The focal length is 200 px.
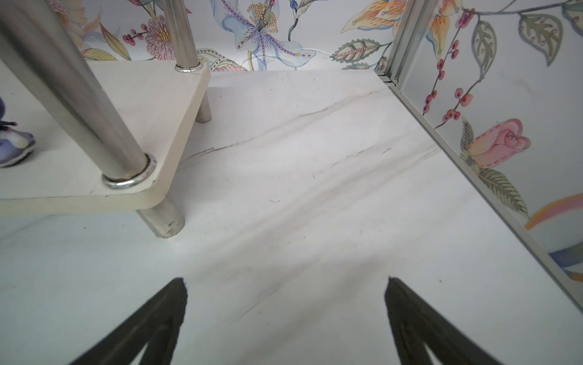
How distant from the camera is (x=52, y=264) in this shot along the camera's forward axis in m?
0.16

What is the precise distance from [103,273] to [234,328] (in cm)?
11.0

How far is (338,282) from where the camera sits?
15.5cm

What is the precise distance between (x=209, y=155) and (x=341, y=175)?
15.3 cm

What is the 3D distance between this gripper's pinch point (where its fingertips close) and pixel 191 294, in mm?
91

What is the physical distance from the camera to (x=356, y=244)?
175mm

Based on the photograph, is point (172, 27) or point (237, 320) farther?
point (172, 27)

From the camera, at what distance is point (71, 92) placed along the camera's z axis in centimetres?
8.9

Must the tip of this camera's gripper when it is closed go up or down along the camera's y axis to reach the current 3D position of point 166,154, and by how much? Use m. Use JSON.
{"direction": "up", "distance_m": 0.062}

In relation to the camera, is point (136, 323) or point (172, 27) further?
point (172, 27)

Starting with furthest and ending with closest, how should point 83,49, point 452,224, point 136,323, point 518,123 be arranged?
point 83,49 > point 518,123 > point 452,224 > point 136,323

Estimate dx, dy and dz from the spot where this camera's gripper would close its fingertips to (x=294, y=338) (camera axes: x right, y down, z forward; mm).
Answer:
(8, 51, 38)

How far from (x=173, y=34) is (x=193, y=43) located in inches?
0.78

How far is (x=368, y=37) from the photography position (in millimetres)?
422

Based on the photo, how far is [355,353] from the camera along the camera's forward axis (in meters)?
0.13

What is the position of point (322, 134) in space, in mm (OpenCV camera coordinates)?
(51, -46, 271)

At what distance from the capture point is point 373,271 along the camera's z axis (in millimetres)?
160

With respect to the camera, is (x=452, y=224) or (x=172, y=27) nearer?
(x=452, y=224)

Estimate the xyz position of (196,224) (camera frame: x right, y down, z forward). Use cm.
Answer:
(-7.8, 4.4, 18.2)

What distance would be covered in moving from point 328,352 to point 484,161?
319 mm

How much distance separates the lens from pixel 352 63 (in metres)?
0.45

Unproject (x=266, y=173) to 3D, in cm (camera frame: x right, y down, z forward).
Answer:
(-1.9, 0.1, 22.4)

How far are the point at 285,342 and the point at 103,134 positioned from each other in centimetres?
15.5

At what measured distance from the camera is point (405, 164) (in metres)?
0.24

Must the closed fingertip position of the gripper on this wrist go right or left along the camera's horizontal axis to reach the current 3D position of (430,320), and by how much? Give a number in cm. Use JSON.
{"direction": "right", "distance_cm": 5.0}

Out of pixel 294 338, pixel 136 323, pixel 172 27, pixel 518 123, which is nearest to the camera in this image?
pixel 136 323

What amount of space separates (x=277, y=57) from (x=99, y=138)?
1.325 ft
